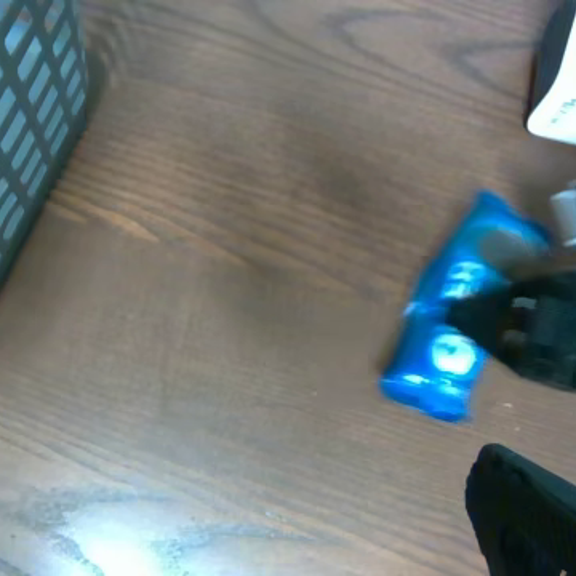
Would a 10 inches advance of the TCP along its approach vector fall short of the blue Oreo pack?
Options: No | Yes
No
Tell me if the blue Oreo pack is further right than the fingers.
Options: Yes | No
Yes
